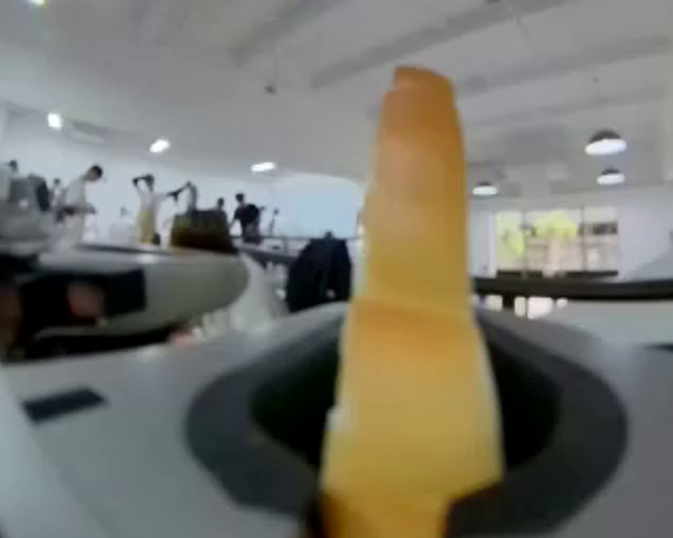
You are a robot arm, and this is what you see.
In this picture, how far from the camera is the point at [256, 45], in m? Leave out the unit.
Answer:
3.495
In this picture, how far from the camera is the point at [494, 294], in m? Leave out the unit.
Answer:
1.096
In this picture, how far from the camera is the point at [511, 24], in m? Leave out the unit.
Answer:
2.481
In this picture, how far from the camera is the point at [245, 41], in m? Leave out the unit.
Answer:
3.442
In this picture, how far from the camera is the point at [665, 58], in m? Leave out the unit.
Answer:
2.116
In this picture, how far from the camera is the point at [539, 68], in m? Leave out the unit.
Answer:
3.212
